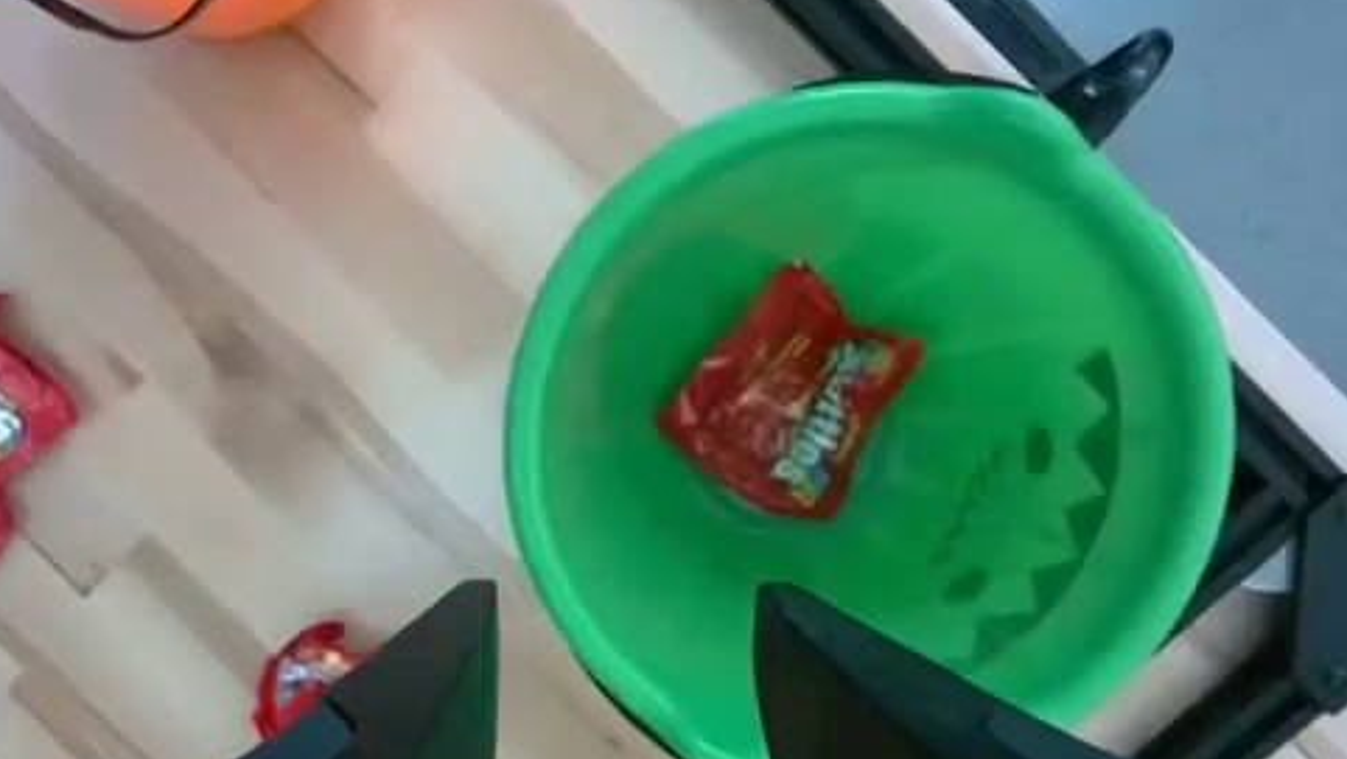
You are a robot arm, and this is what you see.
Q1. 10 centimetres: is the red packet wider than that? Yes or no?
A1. no

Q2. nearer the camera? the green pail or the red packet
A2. the green pail

